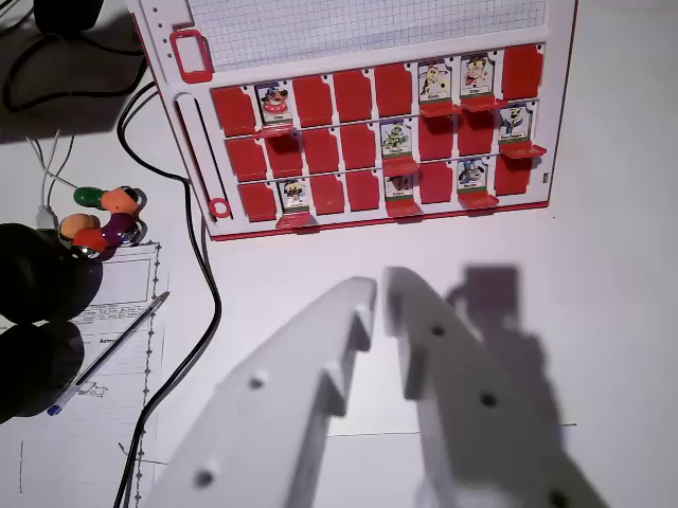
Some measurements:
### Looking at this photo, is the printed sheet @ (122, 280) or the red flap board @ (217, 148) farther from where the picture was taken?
I'd go with the printed sheet.

